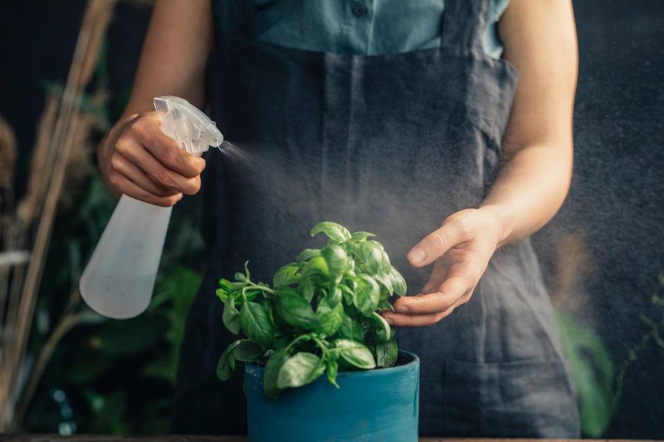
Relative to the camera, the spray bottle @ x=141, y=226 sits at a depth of 106.6 cm.
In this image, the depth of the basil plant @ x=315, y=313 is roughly 83.1 cm.
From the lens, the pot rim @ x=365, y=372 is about 83.1 cm away.
